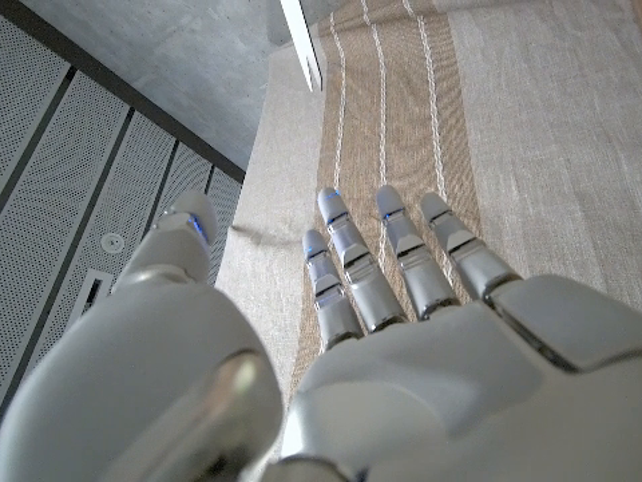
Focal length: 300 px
how far between the surface at (555, 255) and the surface at (340, 176) Answer: Roughly 41.5 centimeters.
Estimate depth: the surface at (301, 232). Answer: Roughly 64.0 centimeters from the viewpoint.
what depth is the surface at (367, 58) at Answer: Maybe 73.6 centimeters.
From the camera, how far is the surface at (197, 166)? Answer: It's roughly 156.0 centimeters from the lens.
Guess how far the surface at (134, 222) is from the lens. Answer: 130.3 centimeters from the camera.
Which has more distance from the camera: the surface at (158, 127) or the surface at (340, 176)? Answer: My answer is the surface at (158, 127).
Looking at this photo, what's the depth of the surface at (555, 255)? Answer: The surface at (555, 255) sits about 36.9 centimeters away.
